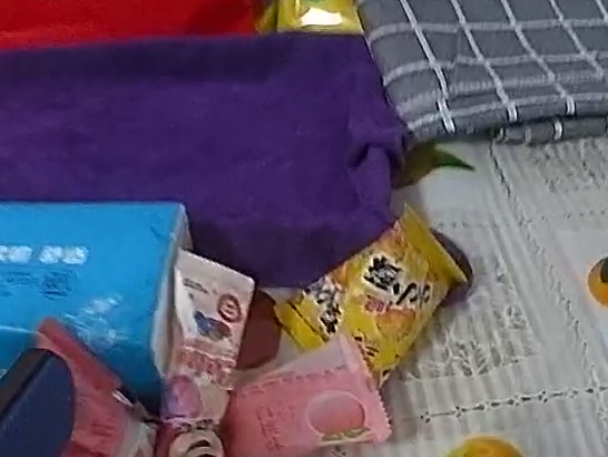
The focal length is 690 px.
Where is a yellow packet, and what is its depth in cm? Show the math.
Pixel: (371, 298)
Endpoints: (342, 264), (418, 341)
Span in the image = sqrt((418 - 342)**2 + (341 - 264)**2) = 108 px
Actual span ~ 4.9 cm
Depth = focal length * actual span / span in the image = 690 * 4.9 / 108 = 31.3 cm
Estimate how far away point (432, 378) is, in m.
0.307
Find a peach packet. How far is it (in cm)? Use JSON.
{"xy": [305, 415], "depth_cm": 26.8}
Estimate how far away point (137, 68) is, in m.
0.499
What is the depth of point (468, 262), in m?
0.359
